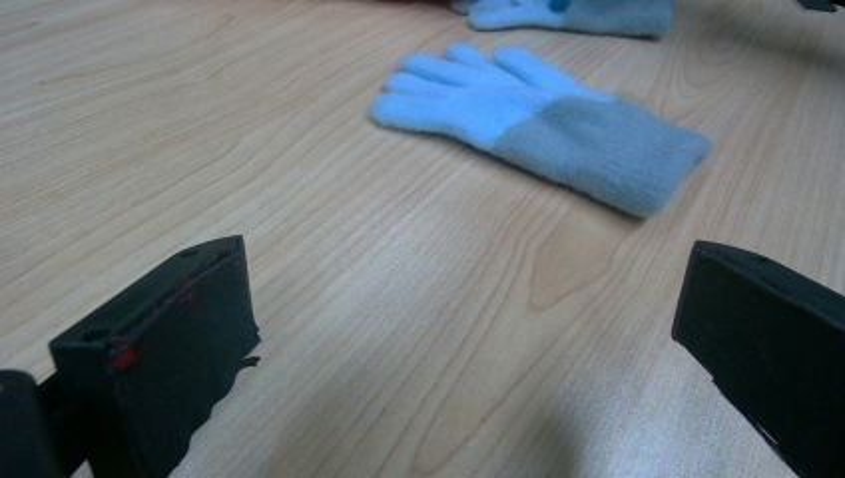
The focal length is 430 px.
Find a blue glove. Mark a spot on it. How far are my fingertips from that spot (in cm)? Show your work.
Where the fingertips would meet: pixel (461, 264), depth ≈ 11.2 cm
Blue glove: pixel (537, 120), depth ≈ 16.9 cm
Forward = object depth − fingertip depth = 16.9 − 11.2 = 5.7 cm
Right of the fingertips ≈ 3.5 cm
Down from the fingertips ≈ -5.3 cm
Straight-line distance = √(forward² + right² + down²) = √(5.7² + 3.5² + (-5.3)²) = 8.5 cm
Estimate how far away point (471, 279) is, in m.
0.136
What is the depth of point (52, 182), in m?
0.151
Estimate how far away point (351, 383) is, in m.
0.113
